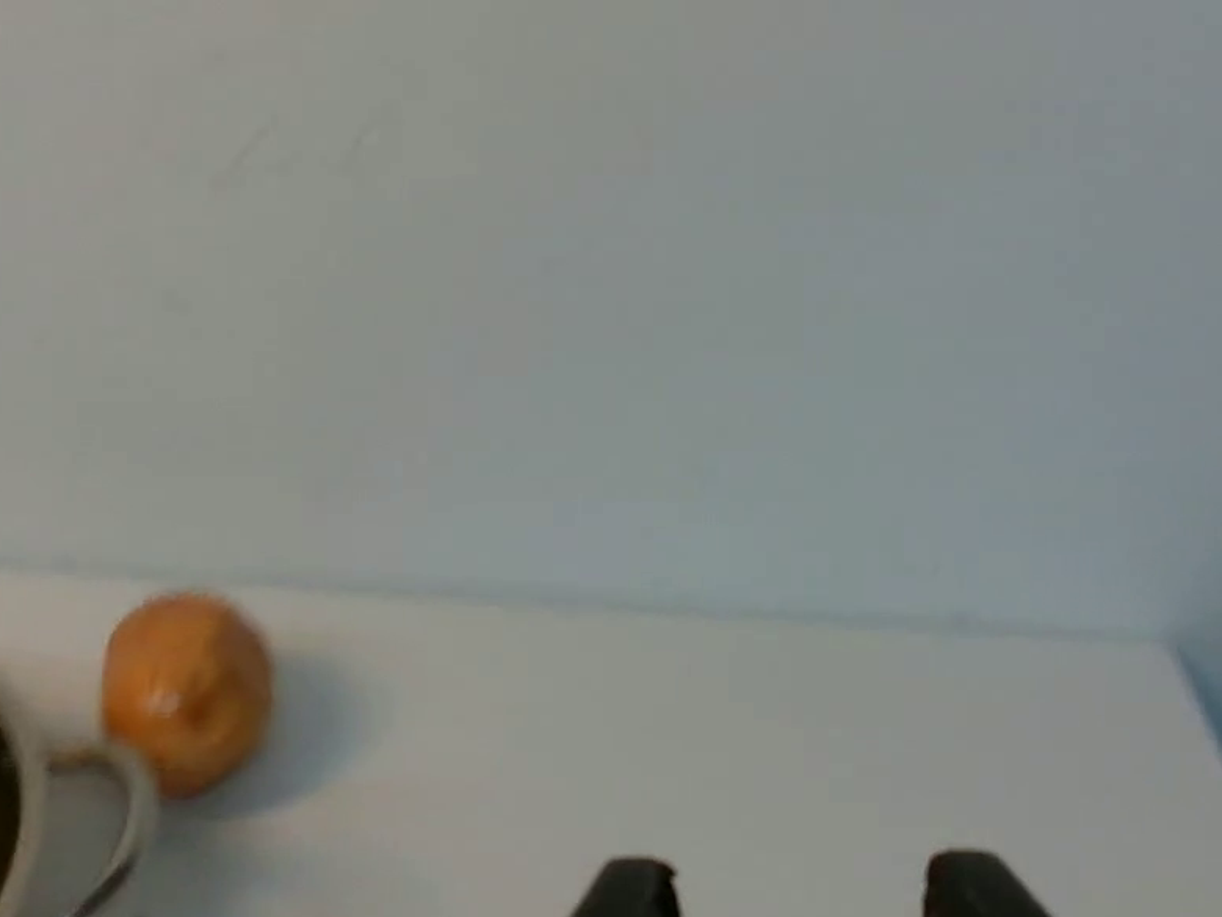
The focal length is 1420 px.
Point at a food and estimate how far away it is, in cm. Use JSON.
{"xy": [188, 671], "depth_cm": 54.7}
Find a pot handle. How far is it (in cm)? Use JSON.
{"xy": [112, 762], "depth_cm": 47.3}
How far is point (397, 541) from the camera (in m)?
0.68
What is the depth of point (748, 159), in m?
0.58
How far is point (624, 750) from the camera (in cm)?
61.7
